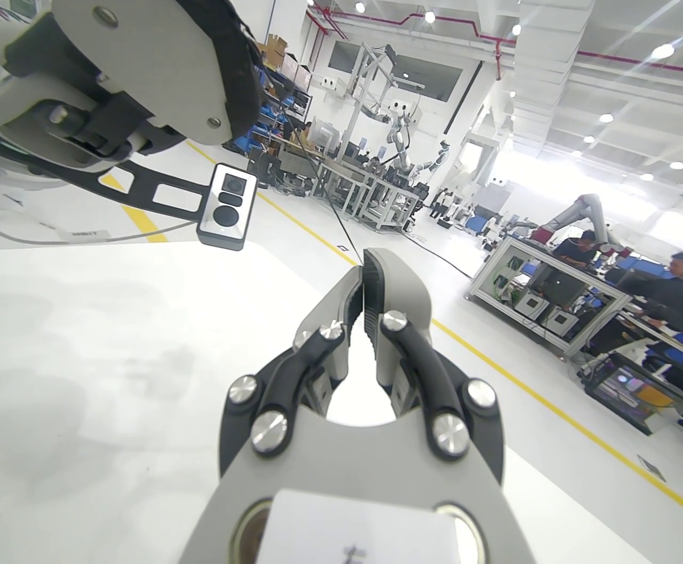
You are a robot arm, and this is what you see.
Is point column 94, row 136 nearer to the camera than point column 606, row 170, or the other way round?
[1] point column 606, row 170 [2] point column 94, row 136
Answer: 2
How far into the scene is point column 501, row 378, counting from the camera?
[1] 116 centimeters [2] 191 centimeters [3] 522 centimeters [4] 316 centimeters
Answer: 2
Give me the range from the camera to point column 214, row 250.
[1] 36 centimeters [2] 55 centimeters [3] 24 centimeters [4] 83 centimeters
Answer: 2
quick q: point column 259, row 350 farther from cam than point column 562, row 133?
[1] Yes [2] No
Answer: 2
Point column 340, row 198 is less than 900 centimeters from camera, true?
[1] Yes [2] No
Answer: 1
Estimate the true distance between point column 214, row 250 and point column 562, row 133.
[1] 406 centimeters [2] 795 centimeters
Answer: 2
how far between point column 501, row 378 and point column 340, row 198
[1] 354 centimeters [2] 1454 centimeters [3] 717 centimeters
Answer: 1
